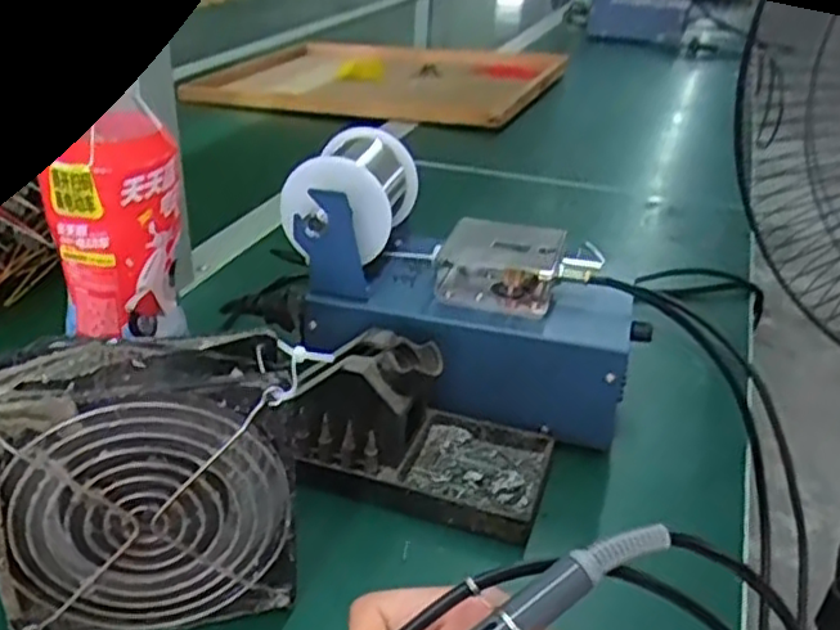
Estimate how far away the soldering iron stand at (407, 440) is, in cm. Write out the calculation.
Edges: (299, 398), (548, 471)
Actual size ≈ 13.6 cm
Apparent size = √((548 − 299)² + (471 − 398)²) = 259 px
Focal length ≈ 820 px
Depth = focal length × actual size ÷ apparent size = 820 × 13.6 ÷ 259 = 43.1 cm
